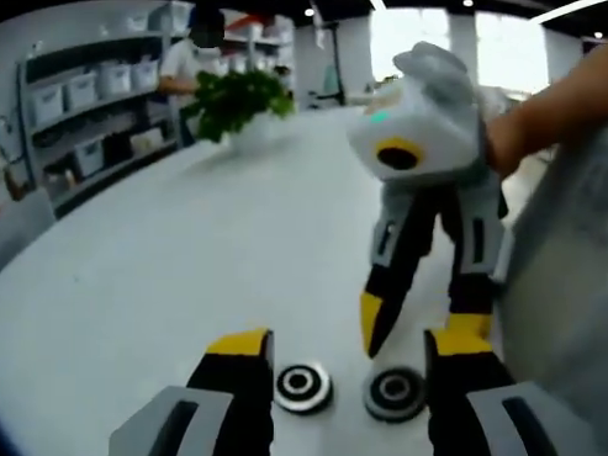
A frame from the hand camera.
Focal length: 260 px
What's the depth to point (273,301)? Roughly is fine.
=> That's 26 cm.
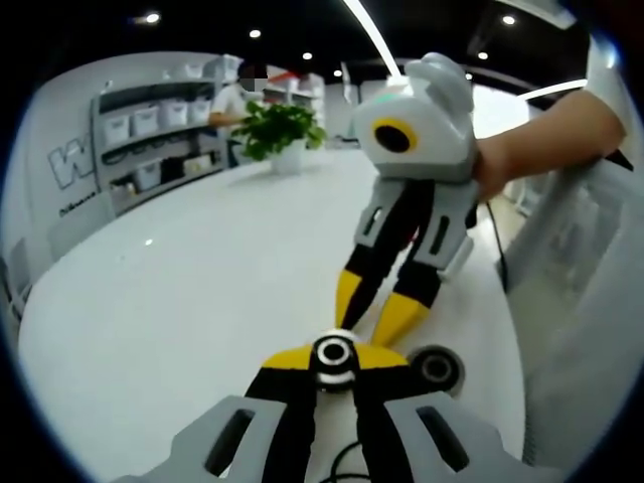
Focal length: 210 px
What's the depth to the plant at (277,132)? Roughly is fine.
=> That's 65 cm.
